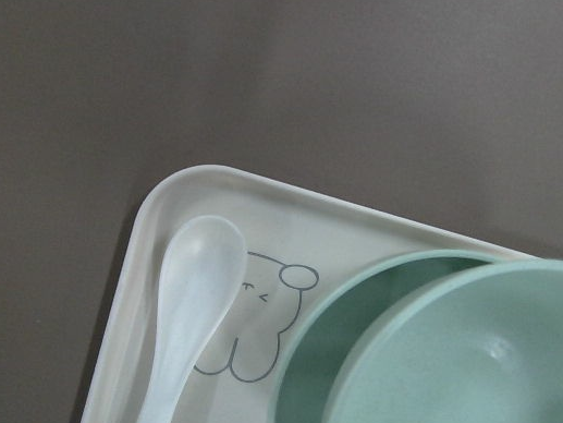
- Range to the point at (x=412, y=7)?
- 24.0 cm
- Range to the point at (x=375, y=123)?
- 24.3 cm
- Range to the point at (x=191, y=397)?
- 24.2 cm
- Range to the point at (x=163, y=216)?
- 23.1 cm
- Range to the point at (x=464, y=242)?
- 24.8 cm
